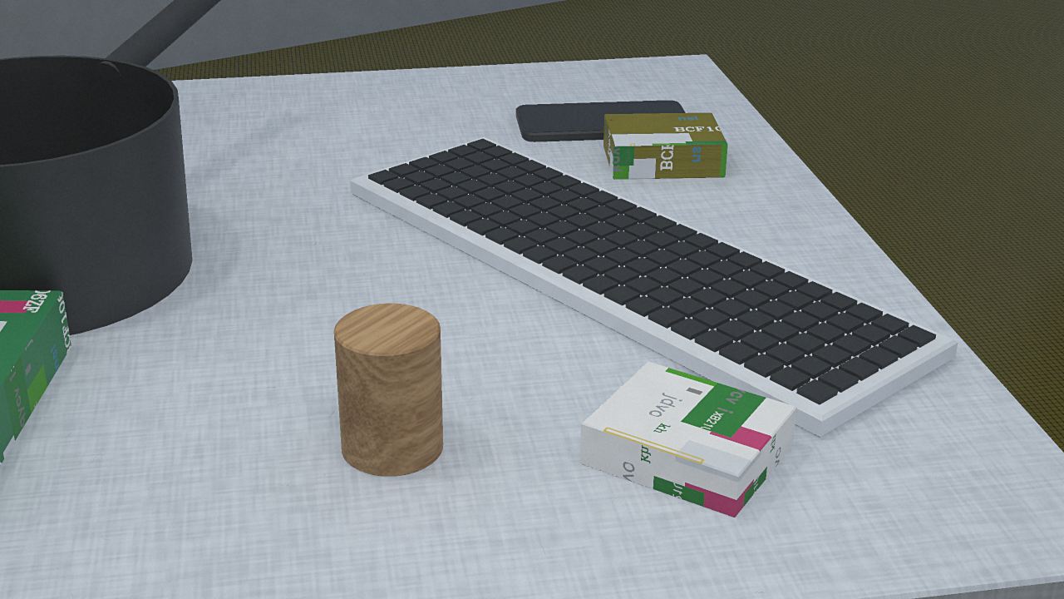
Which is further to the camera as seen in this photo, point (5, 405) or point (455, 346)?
point (455, 346)

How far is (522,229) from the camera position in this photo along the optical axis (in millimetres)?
970

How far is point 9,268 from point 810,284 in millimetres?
488

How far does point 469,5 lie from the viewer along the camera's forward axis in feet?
12.060

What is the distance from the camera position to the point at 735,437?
73.0 cm

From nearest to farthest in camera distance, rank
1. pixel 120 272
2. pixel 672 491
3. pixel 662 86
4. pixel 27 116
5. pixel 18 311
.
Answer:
pixel 672 491 < pixel 18 311 < pixel 120 272 < pixel 27 116 < pixel 662 86

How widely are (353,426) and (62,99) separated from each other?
1.325ft

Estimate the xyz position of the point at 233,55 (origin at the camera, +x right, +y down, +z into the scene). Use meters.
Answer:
(-0.710, -0.580, 3.387)

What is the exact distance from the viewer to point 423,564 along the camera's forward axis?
2.225 ft

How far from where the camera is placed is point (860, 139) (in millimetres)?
2954

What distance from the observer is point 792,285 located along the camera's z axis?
899mm

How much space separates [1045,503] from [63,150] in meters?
0.688

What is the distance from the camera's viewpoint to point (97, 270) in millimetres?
861

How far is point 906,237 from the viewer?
99.91 inches

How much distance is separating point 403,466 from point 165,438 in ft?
0.447

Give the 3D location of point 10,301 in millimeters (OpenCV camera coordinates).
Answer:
(-302, 1, 825)

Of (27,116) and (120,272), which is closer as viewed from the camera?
(120,272)
